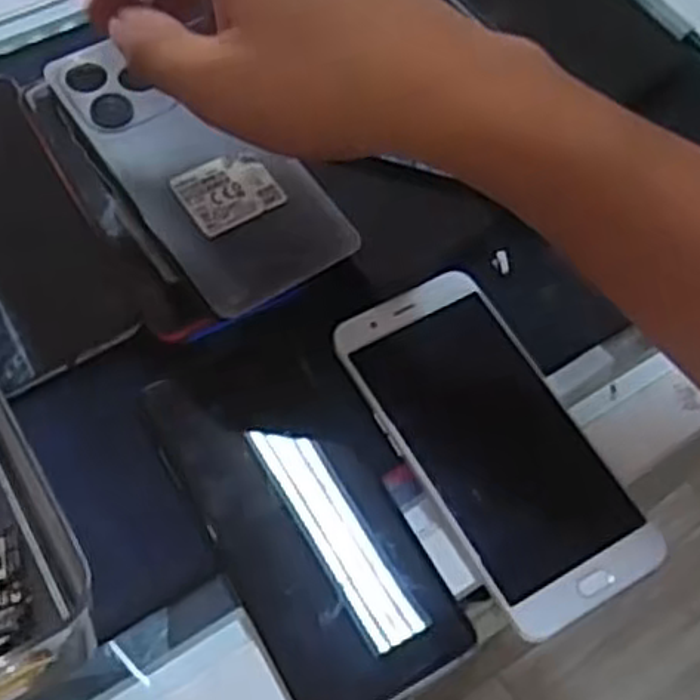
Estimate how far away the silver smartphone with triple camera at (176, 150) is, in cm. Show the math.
Edges: (100, 42), (296, 286)
Real span ≈ 14.0 cm
Span in the image = √((296 - 100)² + (286 - 42)²) = 313 px
Focal length ≈ 940 px
Depth = focal length · real span / span in the image = 940 · 14.0 / 313 = 42.0 cm
